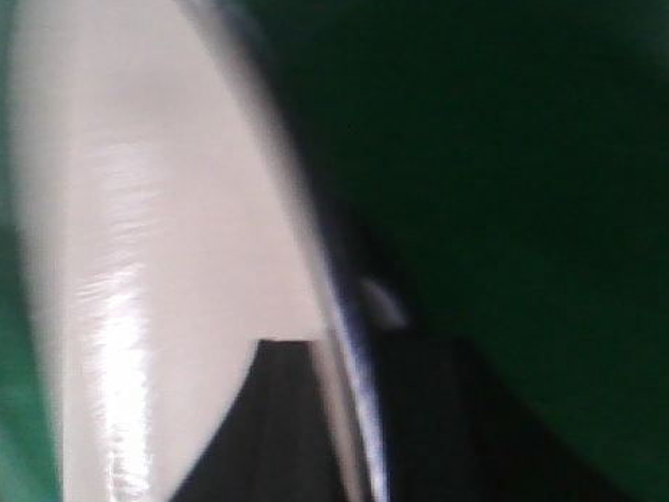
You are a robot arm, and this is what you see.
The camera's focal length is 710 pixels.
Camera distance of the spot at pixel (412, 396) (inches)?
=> 3.7 inches, roughly.
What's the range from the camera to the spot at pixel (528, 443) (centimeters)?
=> The depth is 8.6 centimeters.
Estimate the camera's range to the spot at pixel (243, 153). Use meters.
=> Somewhere near 0.144 meters.
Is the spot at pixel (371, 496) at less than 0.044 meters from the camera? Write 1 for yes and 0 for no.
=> 0
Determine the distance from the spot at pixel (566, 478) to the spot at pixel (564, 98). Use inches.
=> I'd say 4.1 inches.
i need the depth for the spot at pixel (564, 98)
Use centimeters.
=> Depth: 16.0 centimeters.
